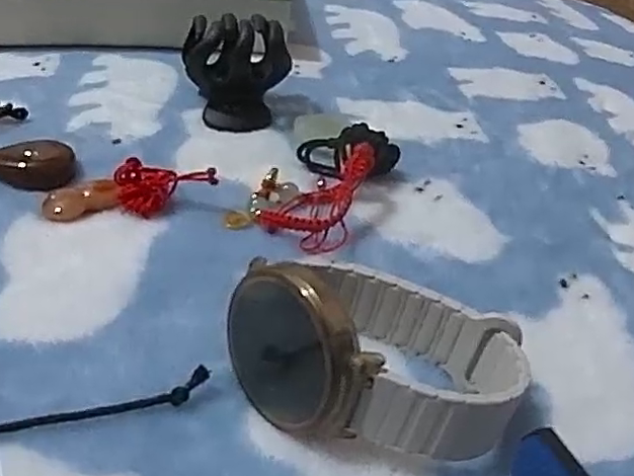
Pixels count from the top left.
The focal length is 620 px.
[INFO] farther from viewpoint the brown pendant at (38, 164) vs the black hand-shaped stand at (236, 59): black hand-shaped stand
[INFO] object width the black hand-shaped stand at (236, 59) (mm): 46
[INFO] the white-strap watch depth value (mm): 144
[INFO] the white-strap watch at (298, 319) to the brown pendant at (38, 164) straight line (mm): 133
